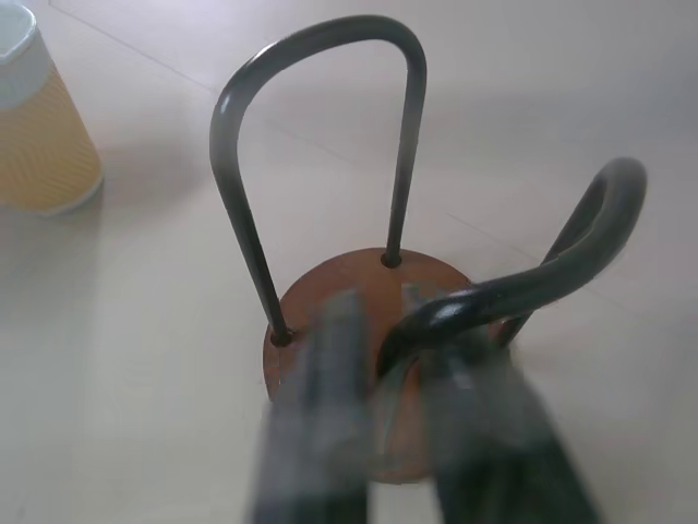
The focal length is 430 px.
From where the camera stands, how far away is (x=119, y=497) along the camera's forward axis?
0.16 meters

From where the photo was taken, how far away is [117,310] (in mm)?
204

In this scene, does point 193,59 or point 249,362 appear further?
point 193,59

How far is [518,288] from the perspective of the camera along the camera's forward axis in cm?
6.1

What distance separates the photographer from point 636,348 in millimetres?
195

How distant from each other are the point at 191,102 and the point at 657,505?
1.096ft

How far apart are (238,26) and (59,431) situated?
32.7 cm

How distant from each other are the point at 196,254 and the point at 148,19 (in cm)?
27.1

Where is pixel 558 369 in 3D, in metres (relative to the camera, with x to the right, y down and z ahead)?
(0.096, 0.048, 0.189)

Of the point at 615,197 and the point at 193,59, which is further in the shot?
the point at 193,59

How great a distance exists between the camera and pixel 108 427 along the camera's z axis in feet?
0.56

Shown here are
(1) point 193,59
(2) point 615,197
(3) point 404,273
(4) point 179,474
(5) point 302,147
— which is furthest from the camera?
(1) point 193,59

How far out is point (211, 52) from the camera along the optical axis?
0.34 m

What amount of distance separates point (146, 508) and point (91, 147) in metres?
0.19

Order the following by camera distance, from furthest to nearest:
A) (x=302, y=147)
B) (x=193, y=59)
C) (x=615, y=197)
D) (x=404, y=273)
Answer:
(x=193, y=59) > (x=302, y=147) > (x=404, y=273) > (x=615, y=197)

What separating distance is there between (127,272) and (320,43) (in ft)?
0.57

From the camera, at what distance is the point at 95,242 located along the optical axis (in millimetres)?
229

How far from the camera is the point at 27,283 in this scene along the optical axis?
21.4 cm

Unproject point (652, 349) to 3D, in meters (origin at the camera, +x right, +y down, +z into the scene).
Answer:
(0.143, 0.041, 0.195)

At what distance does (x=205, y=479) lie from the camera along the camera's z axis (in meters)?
0.16

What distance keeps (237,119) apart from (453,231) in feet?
0.56

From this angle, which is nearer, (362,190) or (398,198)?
(398,198)

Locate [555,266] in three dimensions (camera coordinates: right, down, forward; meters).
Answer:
(0.033, 0.001, 0.066)
